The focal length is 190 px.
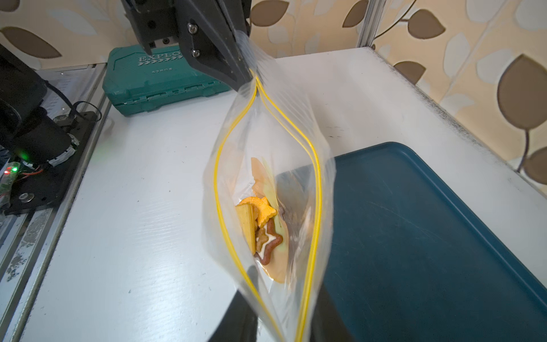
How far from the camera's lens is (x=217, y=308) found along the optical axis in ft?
0.700

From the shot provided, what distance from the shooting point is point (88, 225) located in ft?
0.879

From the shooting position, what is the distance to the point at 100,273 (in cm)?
23.3

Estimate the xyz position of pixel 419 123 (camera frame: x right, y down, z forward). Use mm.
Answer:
(293, -85, 396)

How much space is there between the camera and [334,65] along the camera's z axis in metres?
0.532

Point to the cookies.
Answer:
[261, 221]

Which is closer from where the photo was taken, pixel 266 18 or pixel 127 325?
pixel 127 325

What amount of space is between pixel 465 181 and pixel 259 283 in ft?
1.259

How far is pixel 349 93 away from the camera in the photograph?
45.4 cm

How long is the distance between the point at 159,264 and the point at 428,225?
1.166 feet

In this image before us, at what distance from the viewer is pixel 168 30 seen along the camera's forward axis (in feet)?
0.526

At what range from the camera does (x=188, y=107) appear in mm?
419

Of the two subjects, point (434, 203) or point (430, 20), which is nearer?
point (434, 203)

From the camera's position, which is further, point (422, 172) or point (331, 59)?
point (331, 59)

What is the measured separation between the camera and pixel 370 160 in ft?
1.072

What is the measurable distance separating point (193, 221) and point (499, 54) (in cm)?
56.3

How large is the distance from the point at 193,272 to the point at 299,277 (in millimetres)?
212

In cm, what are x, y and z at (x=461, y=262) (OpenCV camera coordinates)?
(22.5, 10.9, 23.4)
